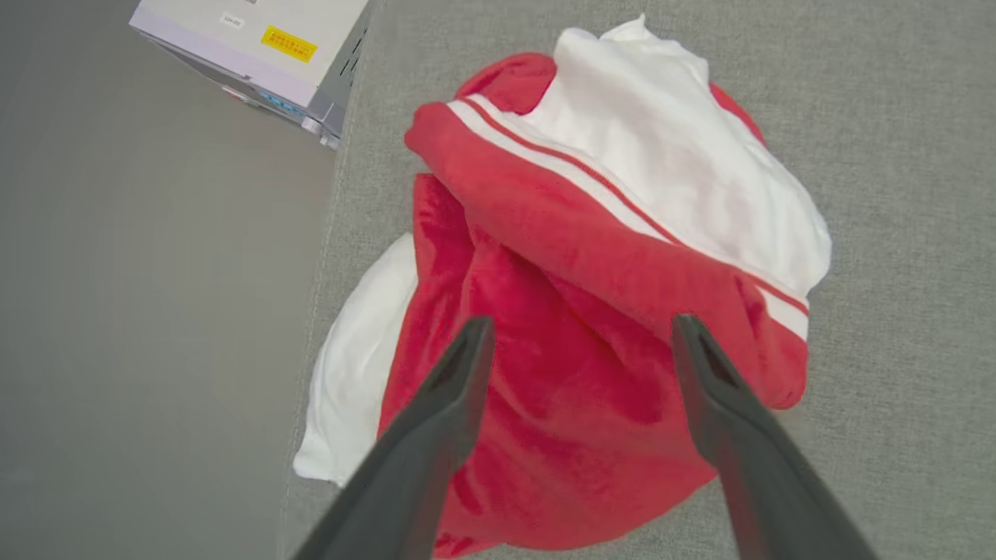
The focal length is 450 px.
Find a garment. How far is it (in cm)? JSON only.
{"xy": [566, 389], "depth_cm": 13.1}
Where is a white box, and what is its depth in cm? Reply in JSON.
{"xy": [252, 29], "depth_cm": 45.0}
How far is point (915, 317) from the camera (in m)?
0.185
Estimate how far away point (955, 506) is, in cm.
17.8
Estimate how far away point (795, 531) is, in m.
0.059
